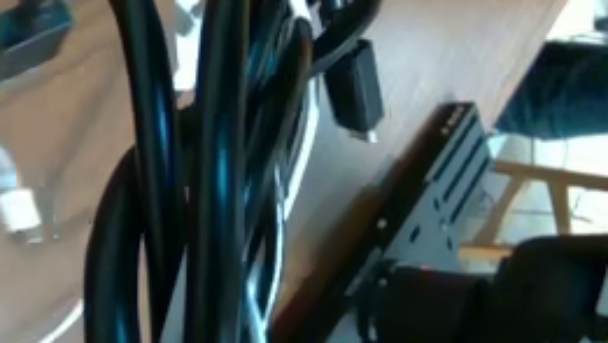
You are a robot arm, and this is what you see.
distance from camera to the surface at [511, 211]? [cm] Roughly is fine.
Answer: 239 centimeters.
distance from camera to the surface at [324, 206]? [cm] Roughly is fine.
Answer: 49 centimeters.
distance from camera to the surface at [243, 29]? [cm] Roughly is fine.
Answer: 9 centimeters.
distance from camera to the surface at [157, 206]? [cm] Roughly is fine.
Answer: 8 centimeters.
